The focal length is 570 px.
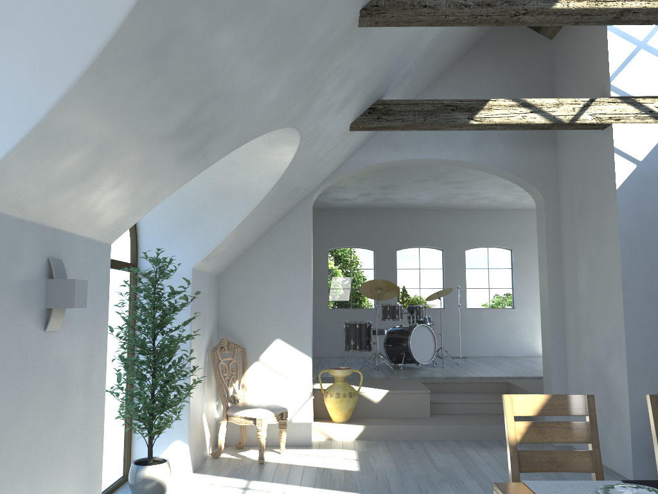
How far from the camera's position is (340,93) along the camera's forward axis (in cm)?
416

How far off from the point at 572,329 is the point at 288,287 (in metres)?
3.04

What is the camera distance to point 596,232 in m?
5.42

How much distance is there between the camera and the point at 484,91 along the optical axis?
21.2 ft

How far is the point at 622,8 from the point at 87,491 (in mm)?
3855

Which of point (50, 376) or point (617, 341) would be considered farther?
point (617, 341)

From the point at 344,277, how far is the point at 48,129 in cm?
968

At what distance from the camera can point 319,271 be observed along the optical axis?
11426 millimetres

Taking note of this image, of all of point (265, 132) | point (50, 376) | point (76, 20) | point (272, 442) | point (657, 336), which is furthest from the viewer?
point (272, 442)

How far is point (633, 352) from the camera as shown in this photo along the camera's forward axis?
16.0 feet

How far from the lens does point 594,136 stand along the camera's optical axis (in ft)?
17.9

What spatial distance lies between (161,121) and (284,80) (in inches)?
35.4

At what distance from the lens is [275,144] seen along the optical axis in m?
4.44

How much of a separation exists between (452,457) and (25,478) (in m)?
4.21

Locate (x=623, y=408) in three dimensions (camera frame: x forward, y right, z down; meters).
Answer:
(4.93, 2.55, 1.40)

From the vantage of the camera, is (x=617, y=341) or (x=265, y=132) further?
(x=617, y=341)

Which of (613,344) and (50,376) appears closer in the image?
(50,376)

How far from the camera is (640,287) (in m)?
4.94

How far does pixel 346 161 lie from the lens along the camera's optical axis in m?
6.39

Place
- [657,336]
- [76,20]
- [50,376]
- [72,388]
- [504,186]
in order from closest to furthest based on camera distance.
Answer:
1. [76,20]
2. [50,376]
3. [72,388]
4. [657,336]
5. [504,186]

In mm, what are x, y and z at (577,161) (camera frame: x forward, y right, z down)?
(5830, 2548, -871)

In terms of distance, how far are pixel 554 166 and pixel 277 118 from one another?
13.0 feet

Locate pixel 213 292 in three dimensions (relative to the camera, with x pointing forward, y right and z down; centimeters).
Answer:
(593, -121, 48)
